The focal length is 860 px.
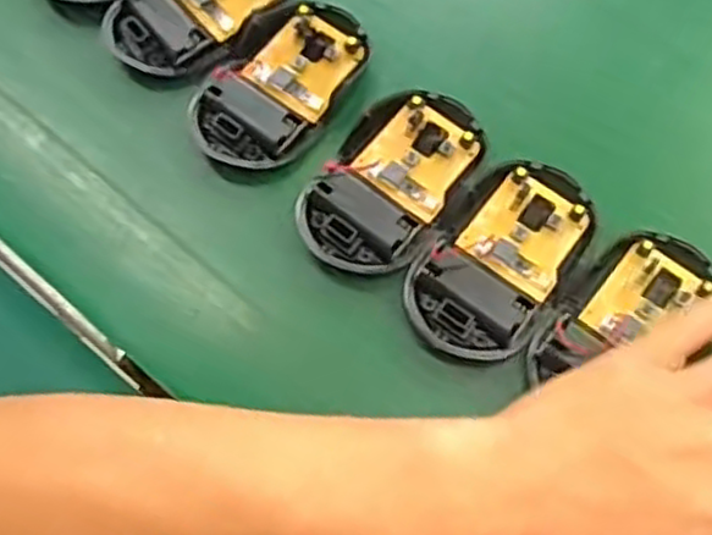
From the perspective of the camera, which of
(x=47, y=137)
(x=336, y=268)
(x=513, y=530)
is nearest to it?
(x=513, y=530)

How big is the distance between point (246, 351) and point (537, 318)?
127mm

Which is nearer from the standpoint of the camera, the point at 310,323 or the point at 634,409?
the point at 634,409

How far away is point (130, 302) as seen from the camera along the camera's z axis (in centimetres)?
38.5

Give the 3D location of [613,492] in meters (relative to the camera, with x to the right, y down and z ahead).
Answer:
(0.083, 0.073, 0.276)

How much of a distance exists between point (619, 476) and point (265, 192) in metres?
0.203

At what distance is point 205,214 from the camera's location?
394 millimetres

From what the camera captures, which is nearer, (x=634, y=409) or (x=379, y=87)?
(x=634, y=409)

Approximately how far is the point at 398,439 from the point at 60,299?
0.581 ft

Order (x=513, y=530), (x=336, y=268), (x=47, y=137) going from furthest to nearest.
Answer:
(x=47, y=137)
(x=336, y=268)
(x=513, y=530)

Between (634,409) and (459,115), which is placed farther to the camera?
(459,115)

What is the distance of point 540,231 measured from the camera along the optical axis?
374mm

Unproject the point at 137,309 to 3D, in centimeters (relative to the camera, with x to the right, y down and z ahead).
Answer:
(-9.7, 1.9, 38.4)

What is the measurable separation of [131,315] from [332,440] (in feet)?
0.434

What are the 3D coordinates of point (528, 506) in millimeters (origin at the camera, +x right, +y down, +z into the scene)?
(56, 78, 281)

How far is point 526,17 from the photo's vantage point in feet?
1.457

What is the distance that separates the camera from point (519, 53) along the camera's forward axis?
1.461ft

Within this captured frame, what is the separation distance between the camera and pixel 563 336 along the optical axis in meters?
0.353

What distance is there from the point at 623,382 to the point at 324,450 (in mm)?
106

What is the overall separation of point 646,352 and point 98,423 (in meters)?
0.195

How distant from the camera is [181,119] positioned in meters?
0.407

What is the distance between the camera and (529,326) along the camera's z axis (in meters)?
0.357

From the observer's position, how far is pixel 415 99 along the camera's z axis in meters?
0.394
